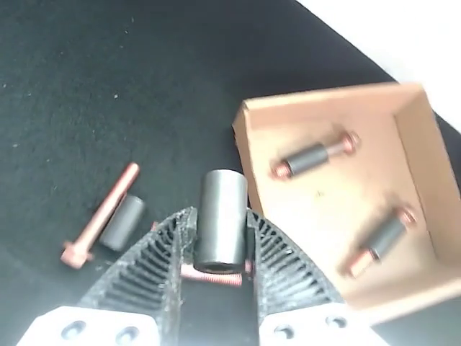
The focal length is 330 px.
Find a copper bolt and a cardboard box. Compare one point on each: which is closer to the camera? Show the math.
Copper bolt: at (75, 254), depth ≈ 21.3 cm
Cardboard box: at (341, 197), depth ≈ 27.6 cm
Comparison: 21.3 < 27.6
Answer: copper bolt
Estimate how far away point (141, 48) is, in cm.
27.2
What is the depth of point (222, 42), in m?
0.29
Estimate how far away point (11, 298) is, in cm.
22.2
